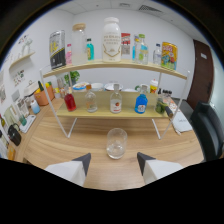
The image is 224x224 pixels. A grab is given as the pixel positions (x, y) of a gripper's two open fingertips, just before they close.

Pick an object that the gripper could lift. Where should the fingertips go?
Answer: [[104, 139], [129, 141]]

